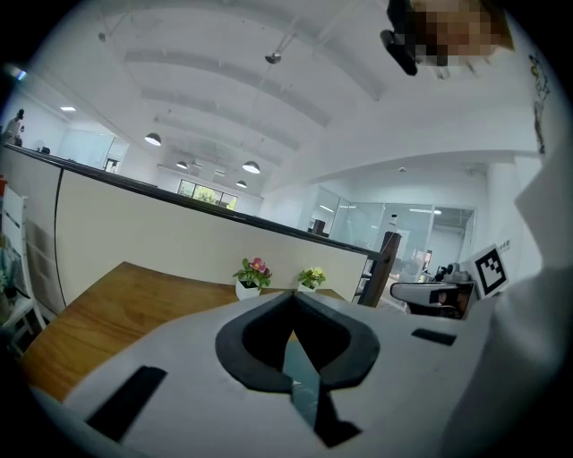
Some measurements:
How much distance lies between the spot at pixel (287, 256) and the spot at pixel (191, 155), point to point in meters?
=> 6.25 metres
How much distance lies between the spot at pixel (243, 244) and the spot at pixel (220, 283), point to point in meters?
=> 0.18 metres
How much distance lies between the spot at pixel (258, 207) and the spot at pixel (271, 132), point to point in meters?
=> 2.80 metres
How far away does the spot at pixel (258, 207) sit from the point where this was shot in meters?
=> 5.30 metres
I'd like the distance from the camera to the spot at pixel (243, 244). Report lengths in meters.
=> 0.49 metres
